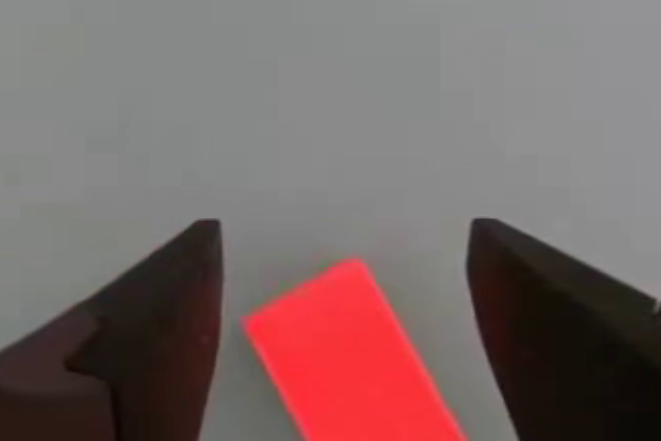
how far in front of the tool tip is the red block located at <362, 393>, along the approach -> 0.9 cm
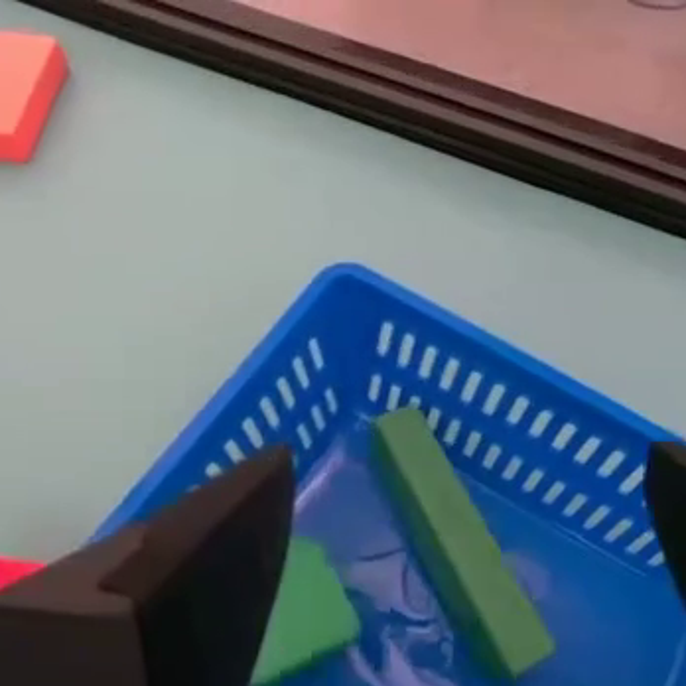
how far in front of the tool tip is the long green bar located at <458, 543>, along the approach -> 4.3 cm
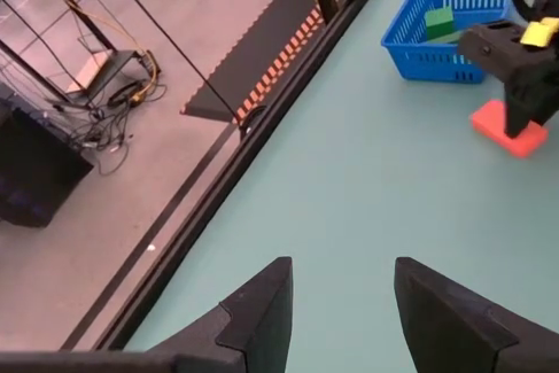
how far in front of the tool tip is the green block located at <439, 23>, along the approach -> 36.6 cm
